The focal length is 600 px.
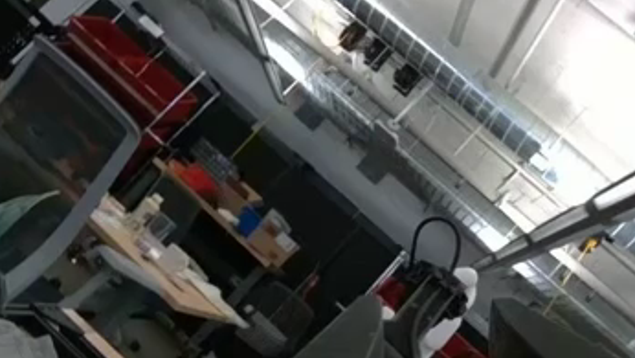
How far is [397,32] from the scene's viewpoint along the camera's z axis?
373.1 centimetres

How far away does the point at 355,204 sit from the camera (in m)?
4.82

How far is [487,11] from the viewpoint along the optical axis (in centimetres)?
338.6

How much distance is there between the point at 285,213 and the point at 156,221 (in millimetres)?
2176

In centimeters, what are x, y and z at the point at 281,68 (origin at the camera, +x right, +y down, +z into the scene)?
(-27.6, -89.9, 504.8)

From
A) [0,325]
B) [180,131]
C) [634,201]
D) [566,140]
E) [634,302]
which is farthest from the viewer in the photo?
[180,131]

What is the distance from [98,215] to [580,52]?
7.995ft

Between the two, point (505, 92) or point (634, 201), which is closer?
point (634, 201)

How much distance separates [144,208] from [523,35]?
87.02 inches

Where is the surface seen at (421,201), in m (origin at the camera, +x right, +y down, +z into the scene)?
(0.860, 0.182, 4.832)

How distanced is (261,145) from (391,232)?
4.151 feet

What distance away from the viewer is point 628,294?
4.29 metres

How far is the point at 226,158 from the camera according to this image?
16.038 ft

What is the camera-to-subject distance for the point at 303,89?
502.8cm

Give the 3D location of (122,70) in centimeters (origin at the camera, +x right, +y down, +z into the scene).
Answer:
(-147.3, -81.7, 480.5)

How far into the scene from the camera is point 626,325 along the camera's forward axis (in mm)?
4413

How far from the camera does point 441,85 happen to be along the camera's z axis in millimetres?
3824

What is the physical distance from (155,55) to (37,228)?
3475mm

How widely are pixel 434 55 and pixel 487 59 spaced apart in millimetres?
378

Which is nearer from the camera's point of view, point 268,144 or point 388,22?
point 388,22

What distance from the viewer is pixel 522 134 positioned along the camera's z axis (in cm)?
359.2

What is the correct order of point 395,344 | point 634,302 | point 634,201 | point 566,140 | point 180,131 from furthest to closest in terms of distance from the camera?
point 180,131 > point 634,302 > point 566,140 > point 634,201 > point 395,344

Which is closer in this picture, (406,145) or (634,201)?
(634,201)
